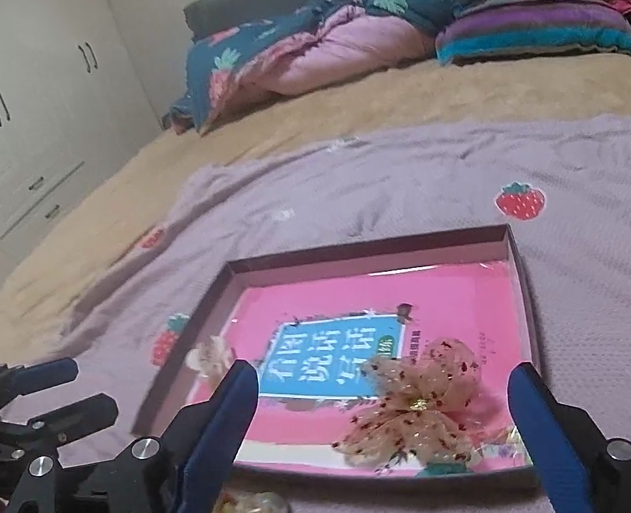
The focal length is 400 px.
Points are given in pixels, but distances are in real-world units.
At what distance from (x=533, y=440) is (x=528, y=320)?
18.3 centimetres

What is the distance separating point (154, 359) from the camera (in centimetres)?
41.7

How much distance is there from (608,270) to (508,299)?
0.312 feet

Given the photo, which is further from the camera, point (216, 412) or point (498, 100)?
point (498, 100)

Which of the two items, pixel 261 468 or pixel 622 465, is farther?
pixel 261 468

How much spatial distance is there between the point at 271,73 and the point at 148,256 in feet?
2.927

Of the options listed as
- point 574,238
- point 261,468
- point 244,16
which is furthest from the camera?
point 244,16

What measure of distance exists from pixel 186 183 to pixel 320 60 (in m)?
0.677

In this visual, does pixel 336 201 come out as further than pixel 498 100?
No

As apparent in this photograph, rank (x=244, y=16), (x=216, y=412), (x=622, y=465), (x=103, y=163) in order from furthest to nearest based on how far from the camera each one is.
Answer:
(x=103, y=163) → (x=244, y=16) → (x=216, y=412) → (x=622, y=465)

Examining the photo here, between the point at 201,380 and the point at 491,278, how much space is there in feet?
0.948

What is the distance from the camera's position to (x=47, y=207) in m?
2.024

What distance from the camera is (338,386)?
0.985 feet

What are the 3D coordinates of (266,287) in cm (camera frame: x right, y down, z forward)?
(-5.6, 3.4, 44.7)

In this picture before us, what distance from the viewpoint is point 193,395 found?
353mm

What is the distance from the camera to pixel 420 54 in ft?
3.834

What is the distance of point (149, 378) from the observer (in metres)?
0.393

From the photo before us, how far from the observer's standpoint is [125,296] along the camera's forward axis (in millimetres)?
531

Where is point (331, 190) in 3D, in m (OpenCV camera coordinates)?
(0.022, -0.093, 0.565)

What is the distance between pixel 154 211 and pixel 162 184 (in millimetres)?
200

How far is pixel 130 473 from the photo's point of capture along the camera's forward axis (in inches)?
2.70

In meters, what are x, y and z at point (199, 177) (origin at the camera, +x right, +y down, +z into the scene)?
(-0.249, -0.166, 0.815)

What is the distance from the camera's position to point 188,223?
660 mm
